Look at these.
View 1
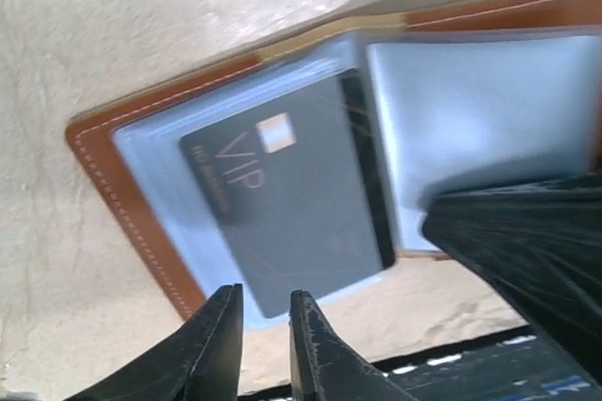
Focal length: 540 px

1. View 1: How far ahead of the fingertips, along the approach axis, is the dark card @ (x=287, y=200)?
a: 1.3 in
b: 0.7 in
a
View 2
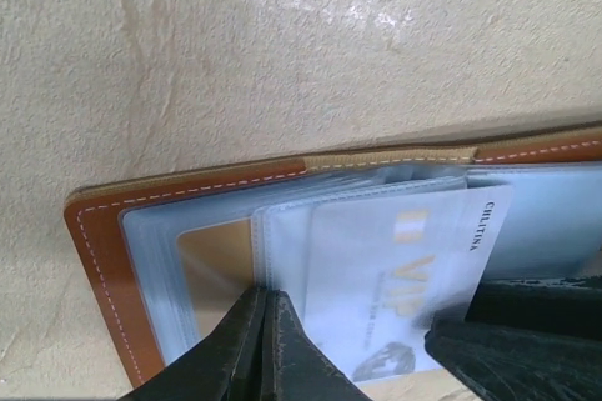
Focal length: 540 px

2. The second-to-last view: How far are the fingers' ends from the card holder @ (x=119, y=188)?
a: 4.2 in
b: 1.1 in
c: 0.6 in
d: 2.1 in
d
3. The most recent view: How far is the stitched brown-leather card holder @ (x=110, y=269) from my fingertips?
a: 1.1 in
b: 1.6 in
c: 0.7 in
b
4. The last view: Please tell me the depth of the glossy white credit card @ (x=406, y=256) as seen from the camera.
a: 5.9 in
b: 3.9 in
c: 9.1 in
a
